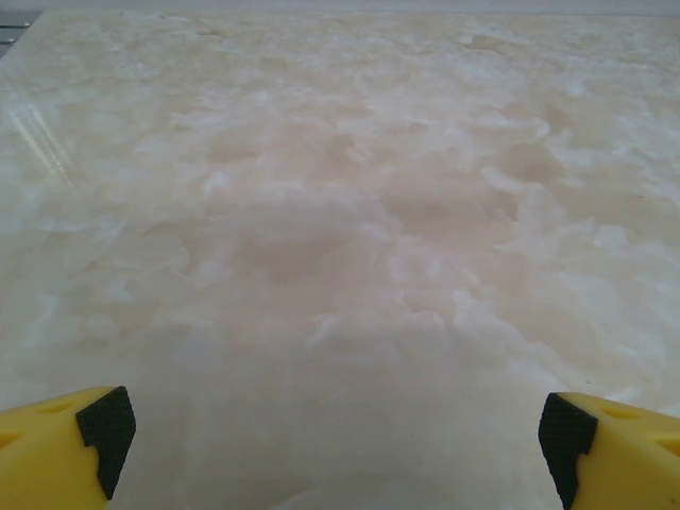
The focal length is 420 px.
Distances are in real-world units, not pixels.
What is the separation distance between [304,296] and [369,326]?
1.23 inches

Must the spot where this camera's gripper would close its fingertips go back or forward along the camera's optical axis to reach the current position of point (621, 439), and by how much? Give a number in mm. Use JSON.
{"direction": "back", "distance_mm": 25}

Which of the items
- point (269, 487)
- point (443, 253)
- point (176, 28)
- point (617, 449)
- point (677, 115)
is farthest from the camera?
point (176, 28)

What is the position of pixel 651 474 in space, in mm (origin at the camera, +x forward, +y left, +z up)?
(63, -48, -33)

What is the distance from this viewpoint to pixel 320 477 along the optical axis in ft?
0.459

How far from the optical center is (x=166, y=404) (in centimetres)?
15.3

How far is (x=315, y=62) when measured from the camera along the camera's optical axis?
308 mm

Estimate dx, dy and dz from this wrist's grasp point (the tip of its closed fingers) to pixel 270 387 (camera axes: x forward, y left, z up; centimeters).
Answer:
(6.5, 2.5, -1.5)

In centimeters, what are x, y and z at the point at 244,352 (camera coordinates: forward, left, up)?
(16.7, 3.5, -3.7)

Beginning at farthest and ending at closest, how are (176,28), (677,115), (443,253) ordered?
(176,28) > (677,115) > (443,253)

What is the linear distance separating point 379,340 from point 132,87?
9.61 inches

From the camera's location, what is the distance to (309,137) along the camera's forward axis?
9.94 inches

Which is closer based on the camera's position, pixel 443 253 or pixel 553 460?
pixel 553 460

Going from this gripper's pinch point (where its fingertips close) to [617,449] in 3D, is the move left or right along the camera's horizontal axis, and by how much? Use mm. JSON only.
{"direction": "right", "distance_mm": 47}

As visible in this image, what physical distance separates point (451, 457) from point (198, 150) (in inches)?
8.04

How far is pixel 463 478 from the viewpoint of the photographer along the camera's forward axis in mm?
140

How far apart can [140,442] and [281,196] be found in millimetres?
130

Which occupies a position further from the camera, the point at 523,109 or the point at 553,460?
the point at 523,109

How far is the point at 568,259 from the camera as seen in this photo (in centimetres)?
19.9

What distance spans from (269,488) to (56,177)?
19.9cm

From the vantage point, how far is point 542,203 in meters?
0.222

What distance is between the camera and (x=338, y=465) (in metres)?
0.142

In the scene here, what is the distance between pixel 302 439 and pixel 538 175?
0.190 meters

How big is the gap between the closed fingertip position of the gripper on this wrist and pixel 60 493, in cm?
5.3

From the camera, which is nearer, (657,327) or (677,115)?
(657,327)

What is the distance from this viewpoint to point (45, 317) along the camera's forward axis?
0.174 m

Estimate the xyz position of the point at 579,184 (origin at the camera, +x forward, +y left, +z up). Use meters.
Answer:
(0.232, -0.138, 0.042)
